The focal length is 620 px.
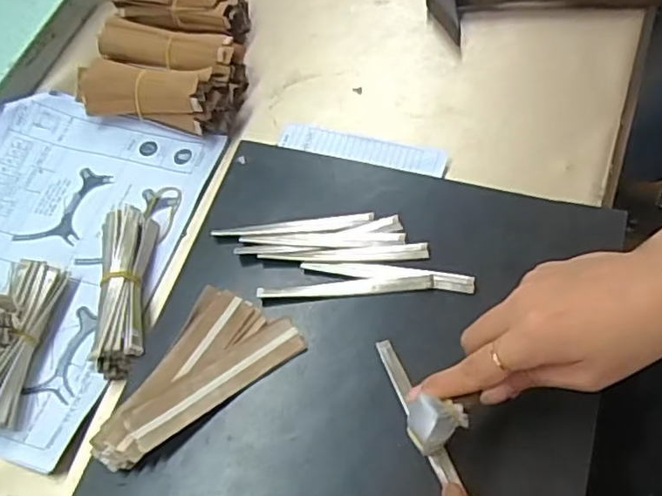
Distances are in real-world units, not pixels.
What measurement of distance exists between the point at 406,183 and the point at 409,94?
115 millimetres

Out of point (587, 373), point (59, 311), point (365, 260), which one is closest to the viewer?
point (587, 373)

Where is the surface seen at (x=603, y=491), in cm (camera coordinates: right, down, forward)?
(19.4, 17.3, 42.8)

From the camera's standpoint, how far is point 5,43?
2.004 ft

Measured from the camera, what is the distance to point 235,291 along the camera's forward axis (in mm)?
449

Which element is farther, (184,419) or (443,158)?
(443,158)

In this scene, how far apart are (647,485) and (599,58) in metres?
0.352

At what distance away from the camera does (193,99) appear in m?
0.516

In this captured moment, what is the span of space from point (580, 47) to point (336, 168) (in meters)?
0.255

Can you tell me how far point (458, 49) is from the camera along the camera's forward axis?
563 millimetres

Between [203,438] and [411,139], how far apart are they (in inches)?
11.18

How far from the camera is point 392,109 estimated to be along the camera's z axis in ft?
1.772

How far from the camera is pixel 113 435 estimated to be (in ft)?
1.278

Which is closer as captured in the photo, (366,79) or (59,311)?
(59,311)

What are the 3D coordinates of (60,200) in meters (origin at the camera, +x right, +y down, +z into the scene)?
(-0.228, -0.040, 0.540)

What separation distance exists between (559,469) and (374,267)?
6.99 inches

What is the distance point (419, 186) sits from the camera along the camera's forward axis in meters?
0.465

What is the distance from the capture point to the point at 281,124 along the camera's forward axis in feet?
1.806

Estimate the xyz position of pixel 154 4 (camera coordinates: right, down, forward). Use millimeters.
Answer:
(-163, -225, 595)

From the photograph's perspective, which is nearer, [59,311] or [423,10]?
[59,311]

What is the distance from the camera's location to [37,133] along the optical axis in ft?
1.890

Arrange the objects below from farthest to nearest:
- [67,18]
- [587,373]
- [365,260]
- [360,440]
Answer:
[67,18] > [365,260] > [360,440] > [587,373]

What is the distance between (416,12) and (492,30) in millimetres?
74
